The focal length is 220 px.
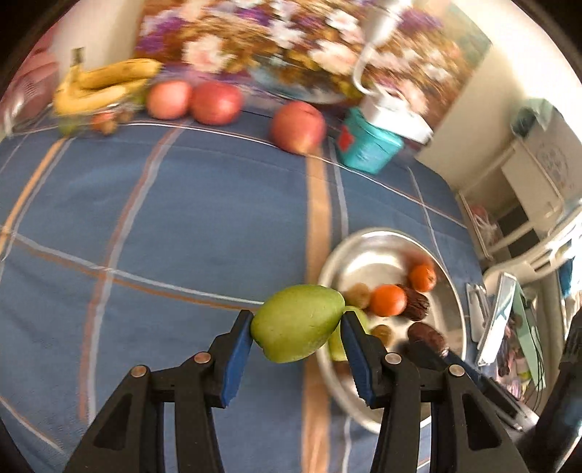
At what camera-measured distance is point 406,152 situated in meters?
0.374

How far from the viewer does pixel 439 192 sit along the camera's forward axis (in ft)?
1.431

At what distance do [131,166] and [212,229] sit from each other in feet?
0.465

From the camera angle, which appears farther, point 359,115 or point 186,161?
point 359,115

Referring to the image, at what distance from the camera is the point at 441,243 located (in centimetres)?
34.1

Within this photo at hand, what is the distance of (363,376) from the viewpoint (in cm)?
7.1

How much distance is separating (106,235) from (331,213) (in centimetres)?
25.2

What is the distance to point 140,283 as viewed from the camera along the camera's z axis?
161 mm

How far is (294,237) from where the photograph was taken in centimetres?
23.1

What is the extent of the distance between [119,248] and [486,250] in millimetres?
701

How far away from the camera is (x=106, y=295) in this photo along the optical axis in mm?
143

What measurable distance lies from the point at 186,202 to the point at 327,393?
23.2 centimetres

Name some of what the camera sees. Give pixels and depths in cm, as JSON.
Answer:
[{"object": "blue checked cloth", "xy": [182, 218], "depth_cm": 20.0}, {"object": "teal box", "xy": [367, 149], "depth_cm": 29.3}, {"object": "steel bowl", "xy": [367, 251], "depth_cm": 24.5}, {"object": "green mango", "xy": [296, 322], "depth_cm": 9.8}]

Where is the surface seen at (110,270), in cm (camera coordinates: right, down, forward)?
(-16.8, 1.4, 15.2)

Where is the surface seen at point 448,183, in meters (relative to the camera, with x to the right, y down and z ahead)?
(0.438, -0.206, 0.502)

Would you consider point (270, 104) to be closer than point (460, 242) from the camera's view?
Yes

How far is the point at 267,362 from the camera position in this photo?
17.3 centimetres

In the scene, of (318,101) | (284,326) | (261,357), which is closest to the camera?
(284,326)
